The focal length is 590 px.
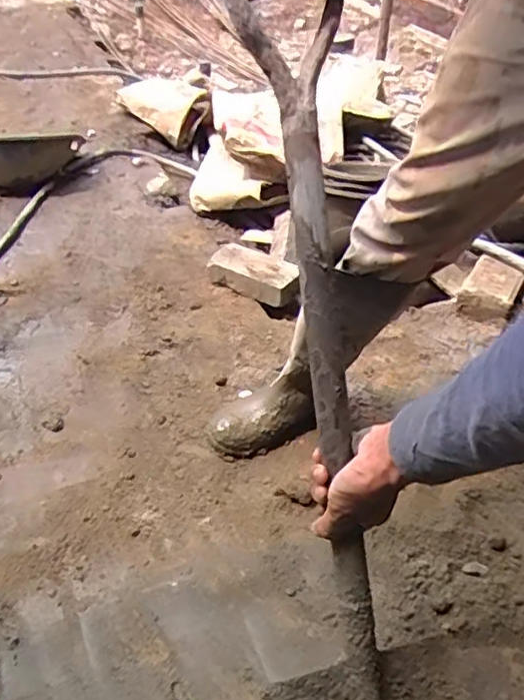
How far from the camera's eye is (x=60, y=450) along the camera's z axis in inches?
41.33

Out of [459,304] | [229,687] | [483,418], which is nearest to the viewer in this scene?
[483,418]

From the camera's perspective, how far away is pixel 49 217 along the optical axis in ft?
5.964

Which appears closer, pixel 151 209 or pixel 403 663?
pixel 403 663

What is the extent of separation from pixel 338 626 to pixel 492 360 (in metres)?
0.514

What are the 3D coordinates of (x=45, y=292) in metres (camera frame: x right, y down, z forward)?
(-0.547, -0.141, 1.476)

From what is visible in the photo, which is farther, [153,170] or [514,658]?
[153,170]

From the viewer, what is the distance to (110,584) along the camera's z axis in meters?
0.836

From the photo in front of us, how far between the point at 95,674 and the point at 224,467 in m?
0.385

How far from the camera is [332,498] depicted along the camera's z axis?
1.906 feet

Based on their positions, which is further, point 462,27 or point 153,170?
point 153,170

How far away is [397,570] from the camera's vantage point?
859 millimetres

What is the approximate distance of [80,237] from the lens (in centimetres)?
171.9

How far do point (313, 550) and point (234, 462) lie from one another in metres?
0.214

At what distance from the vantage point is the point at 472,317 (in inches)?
52.73

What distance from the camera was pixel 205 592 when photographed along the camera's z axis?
0.828 metres

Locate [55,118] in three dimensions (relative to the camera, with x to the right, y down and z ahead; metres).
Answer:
(-0.882, -0.974, 2.558)

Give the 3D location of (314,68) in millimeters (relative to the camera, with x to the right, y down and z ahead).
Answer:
(47, -261, 588)

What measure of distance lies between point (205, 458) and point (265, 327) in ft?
1.369

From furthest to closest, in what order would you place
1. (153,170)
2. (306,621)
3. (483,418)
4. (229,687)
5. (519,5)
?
(153,170) > (306,621) > (229,687) > (519,5) > (483,418)

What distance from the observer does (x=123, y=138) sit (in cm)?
234.7

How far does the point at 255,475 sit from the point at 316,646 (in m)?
0.304

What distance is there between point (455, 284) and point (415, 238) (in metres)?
0.830
